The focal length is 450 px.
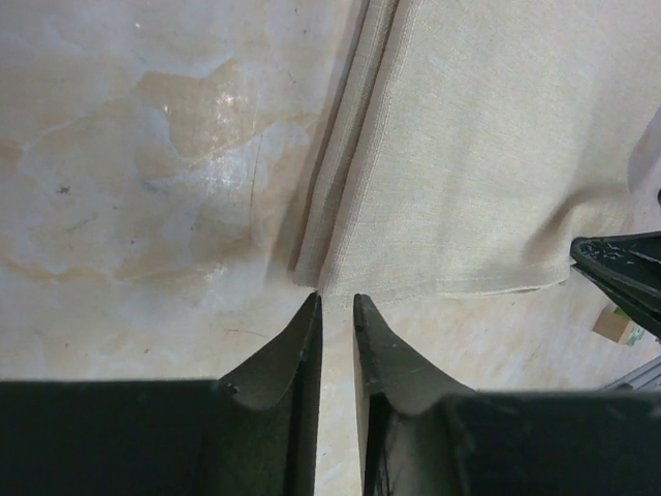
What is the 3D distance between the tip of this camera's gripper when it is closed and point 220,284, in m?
0.044

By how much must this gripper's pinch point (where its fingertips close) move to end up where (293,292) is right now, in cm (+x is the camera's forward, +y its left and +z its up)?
(3.4, 1.8, 0.1)

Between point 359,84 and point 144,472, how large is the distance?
5.98 inches

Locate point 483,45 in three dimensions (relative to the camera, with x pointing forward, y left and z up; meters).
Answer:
(0.187, -0.065, 0.085)

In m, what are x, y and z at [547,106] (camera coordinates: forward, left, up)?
(0.235, -0.116, 0.075)

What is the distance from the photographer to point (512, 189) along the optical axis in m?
0.245

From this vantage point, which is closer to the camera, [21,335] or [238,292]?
[21,335]

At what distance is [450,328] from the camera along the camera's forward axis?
0.268 m

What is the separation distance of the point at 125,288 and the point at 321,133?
0.085 meters

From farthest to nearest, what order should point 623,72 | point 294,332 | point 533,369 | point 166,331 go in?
point 533,369, point 623,72, point 166,331, point 294,332

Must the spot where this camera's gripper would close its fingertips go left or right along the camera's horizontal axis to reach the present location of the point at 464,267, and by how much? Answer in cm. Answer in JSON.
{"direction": "right", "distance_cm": 6.9}

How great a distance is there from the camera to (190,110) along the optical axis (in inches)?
5.22

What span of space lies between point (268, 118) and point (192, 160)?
29mm

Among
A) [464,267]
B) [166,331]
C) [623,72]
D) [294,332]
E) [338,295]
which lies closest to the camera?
[294,332]

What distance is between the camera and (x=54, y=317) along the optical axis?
131 millimetres

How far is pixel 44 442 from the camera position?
31mm

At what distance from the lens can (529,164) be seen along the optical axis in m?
0.245

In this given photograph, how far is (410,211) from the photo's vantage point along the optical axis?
7.67 inches

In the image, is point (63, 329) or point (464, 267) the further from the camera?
point (464, 267)

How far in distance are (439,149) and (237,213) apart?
0.094 metres

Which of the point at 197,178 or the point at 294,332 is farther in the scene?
the point at 197,178

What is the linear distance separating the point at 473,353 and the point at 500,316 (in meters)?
0.031

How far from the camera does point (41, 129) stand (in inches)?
4.44

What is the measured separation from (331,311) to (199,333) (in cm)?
6.2

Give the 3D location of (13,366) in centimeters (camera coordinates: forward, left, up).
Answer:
(13.0, 9.2, -3.4)

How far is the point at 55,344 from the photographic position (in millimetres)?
134

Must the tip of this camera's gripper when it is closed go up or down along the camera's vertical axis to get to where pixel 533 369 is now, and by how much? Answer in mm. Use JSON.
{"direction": "down", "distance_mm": 84}
